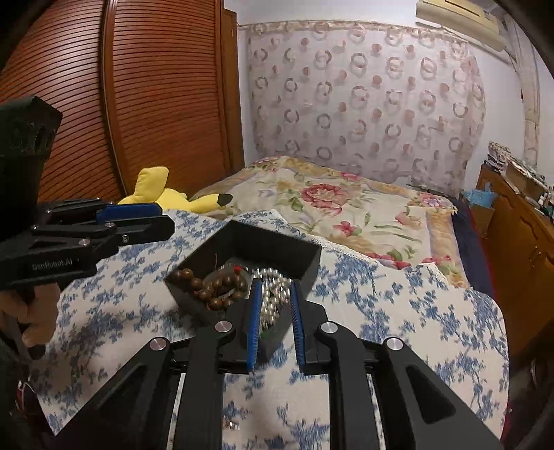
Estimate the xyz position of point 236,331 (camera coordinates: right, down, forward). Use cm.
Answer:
(-1.6, 3.9, 7.8)

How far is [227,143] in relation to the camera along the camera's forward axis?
125.5 cm

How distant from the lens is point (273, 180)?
3.892ft

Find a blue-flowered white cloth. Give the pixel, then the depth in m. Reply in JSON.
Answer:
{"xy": [398, 304], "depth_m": 0.224}

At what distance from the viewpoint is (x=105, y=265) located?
0.297 meters

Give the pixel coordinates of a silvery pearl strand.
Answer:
(274, 291)

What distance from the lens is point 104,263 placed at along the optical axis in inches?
11.88

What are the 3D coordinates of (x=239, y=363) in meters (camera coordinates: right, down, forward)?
(-0.013, 0.046, 0.064)

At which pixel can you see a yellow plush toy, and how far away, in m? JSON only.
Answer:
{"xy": [166, 195], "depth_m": 0.651}

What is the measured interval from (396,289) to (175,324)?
0.282m

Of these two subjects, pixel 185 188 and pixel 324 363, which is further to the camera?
pixel 185 188

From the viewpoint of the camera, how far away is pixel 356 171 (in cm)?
190.1

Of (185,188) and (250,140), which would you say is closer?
(185,188)

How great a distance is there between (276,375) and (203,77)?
4.258ft

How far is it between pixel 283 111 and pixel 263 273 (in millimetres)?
2058

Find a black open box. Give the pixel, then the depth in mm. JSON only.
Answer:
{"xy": [263, 242], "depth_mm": 272}

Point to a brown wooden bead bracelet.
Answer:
[211,287]

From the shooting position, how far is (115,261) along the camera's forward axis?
307 millimetres

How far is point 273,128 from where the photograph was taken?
2028 millimetres

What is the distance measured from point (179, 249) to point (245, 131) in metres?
2.112

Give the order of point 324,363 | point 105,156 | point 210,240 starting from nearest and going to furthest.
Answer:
point 324,363 < point 210,240 < point 105,156

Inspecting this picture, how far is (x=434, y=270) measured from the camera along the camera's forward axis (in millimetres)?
589

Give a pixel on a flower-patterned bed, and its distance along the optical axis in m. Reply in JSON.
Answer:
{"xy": [346, 215], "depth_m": 0.925}
